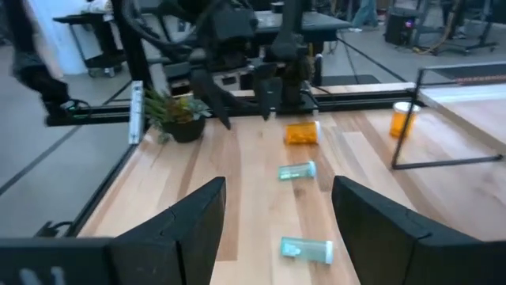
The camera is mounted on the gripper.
In the real world, how wide is the white-capped orange bottle at (303, 133)? Reply in plain English. About 4.3cm, judging by the image.
Please tell me how long the white-capped orange bottle at (303, 133) is. Reply in plain English. I'd guess 7.0cm.
Need depth of the white cap at (401, 106) from the camera. Reply in plain English. Its depth is about 52.5cm.
